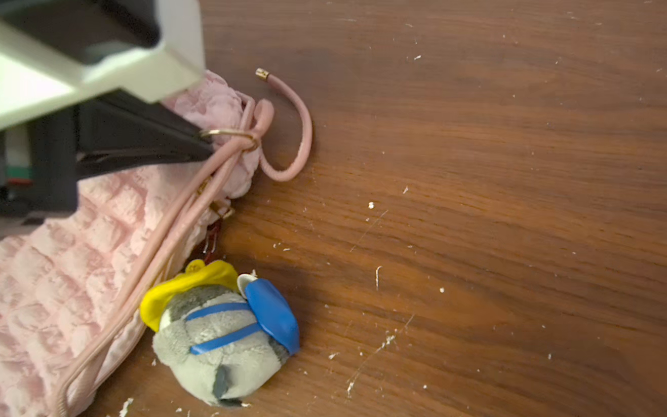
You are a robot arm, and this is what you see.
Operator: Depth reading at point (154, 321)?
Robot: 217 mm
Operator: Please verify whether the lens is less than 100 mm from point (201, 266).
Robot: no
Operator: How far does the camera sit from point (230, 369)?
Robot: 193 mm
